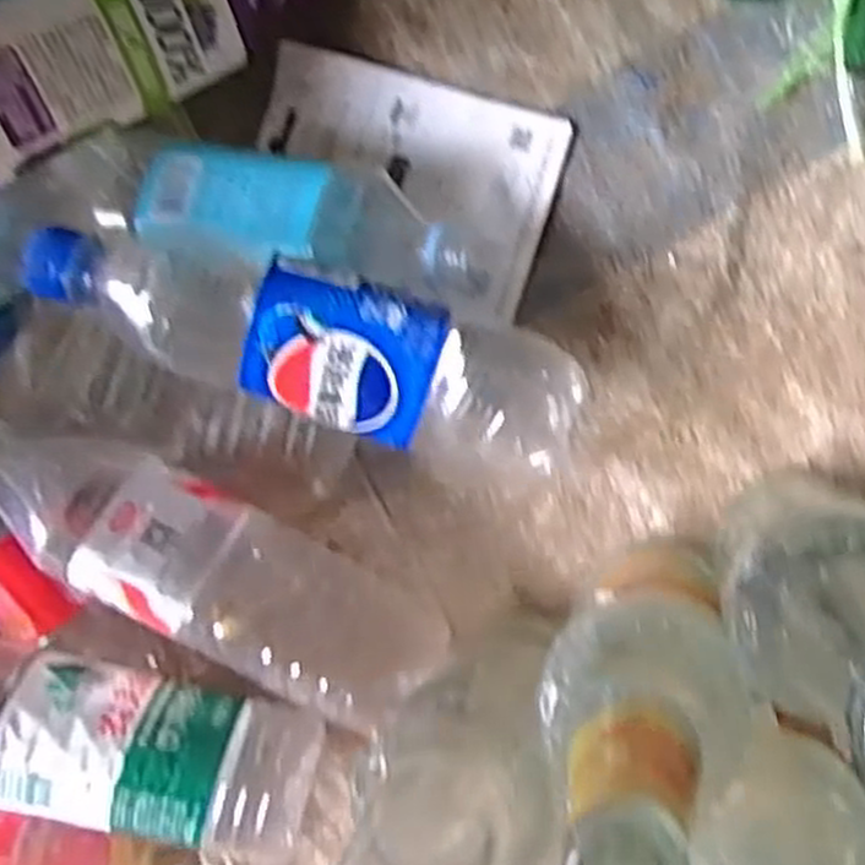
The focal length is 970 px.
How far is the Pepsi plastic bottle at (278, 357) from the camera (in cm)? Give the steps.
Endpoints: (21, 257), (577, 421)
Physical span ≈ 25.2 cm
Span in pixels = sqrt((577 - 21)^2 + (421 - 257)^2) = 580 px
Distance from the camera = focal length * physical span / span in pixels = 970 * 25.2 / 580 = 42.1 cm
